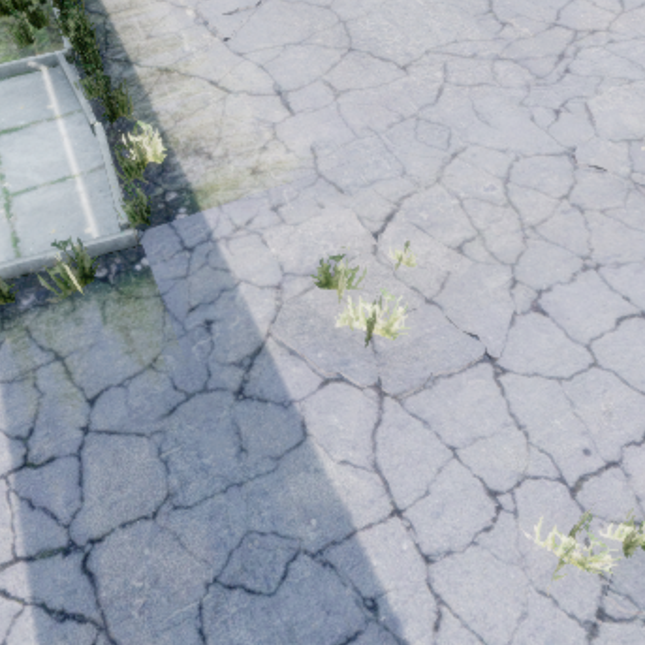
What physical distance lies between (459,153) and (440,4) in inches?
109

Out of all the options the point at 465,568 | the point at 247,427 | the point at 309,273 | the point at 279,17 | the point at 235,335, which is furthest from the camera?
the point at 279,17

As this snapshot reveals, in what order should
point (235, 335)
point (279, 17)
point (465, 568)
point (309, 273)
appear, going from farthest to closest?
point (279, 17) > point (309, 273) > point (235, 335) > point (465, 568)

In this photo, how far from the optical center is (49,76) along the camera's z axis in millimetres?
6572

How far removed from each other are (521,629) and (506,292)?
231 centimetres

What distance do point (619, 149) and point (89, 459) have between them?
17.2ft

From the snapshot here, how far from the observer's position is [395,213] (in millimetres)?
5225

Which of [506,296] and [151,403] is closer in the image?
[151,403]

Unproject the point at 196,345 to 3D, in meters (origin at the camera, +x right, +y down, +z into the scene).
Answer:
(-0.95, 0.15, 4.51)

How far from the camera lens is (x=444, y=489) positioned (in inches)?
152

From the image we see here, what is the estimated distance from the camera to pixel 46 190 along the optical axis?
18.1 feet

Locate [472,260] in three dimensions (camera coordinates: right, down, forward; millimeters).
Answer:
(1224, -521, 4900)

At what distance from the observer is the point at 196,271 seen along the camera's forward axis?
4.91 meters

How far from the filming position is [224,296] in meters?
4.76

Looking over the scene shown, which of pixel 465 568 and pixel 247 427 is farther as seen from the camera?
pixel 247 427

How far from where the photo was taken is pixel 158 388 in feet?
14.1

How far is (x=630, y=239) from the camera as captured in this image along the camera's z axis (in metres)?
4.98

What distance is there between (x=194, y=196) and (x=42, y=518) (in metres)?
2.92

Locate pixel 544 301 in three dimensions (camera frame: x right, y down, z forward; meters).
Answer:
(1.71, -0.17, 4.65)

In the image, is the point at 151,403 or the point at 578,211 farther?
the point at 578,211

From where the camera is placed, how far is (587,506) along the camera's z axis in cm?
378

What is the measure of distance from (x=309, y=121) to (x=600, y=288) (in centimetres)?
317

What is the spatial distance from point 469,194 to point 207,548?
3.60 m
